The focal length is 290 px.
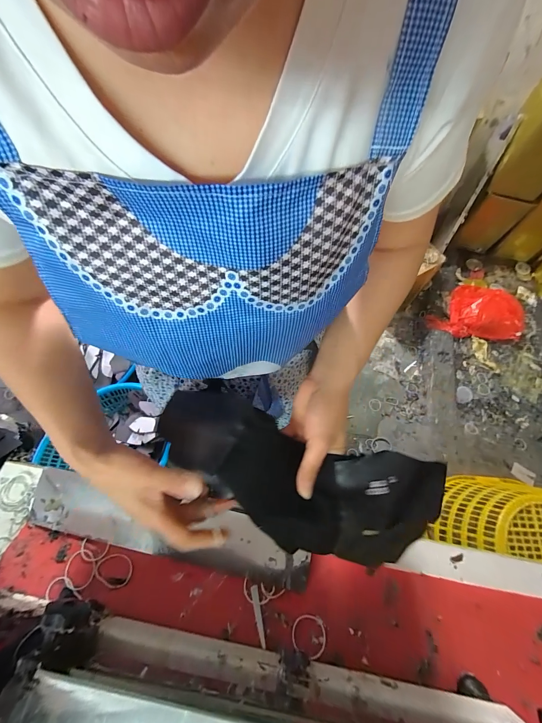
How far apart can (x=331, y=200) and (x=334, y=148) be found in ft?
0.090

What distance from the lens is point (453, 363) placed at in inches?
54.36

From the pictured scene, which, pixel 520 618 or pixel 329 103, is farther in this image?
pixel 520 618

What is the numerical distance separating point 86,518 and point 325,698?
1.342 ft

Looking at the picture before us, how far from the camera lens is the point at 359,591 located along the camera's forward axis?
0.431 m

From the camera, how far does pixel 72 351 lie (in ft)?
1.086

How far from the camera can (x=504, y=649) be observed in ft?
1.377

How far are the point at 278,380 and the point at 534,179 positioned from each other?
62.97 inches

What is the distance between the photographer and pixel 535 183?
4.120 feet

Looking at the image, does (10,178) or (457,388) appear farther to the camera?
(457,388)

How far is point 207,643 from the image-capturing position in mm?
376

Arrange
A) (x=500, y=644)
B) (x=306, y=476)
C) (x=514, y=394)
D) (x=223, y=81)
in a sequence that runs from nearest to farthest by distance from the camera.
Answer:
(x=223, y=81) → (x=306, y=476) → (x=500, y=644) → (x=514, y=394)

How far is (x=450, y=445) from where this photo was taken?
1.201 meters

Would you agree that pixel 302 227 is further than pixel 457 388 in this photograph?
No

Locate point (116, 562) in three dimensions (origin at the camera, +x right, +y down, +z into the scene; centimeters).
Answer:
(-24.1, 31.2, 45.5)

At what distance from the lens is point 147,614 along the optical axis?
420 mm

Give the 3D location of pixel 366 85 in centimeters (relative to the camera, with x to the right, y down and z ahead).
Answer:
(5.2, -14.9, 15.8)

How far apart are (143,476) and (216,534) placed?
10.6cm

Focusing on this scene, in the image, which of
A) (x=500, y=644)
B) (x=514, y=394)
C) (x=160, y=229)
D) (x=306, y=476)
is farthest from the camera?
(x=514, y=394)

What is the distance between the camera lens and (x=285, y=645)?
410 mm

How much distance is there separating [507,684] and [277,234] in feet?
2.136

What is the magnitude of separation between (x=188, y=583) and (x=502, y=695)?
457 millimetres

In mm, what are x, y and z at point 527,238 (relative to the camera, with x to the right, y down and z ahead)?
(1359, -653, 1543)
